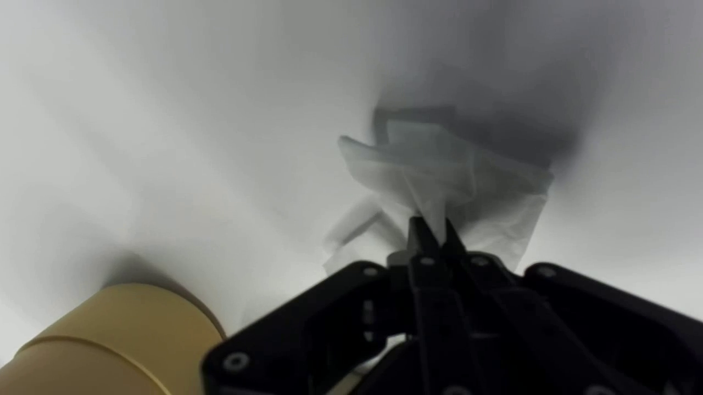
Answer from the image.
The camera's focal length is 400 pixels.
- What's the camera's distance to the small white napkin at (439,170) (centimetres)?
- About 16.3 centimetres from the camera.
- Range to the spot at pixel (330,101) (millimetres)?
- It's roughly 169 millimetres from the lens.
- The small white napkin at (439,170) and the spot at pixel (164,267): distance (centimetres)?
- Somewhere around 15.8 centimetres.
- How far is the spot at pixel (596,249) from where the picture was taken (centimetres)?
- It's 17.4 centimetres away.
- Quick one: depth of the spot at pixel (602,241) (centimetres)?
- Roughly 17.3 centimetres.
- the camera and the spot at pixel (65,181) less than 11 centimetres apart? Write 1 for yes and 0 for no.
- 0
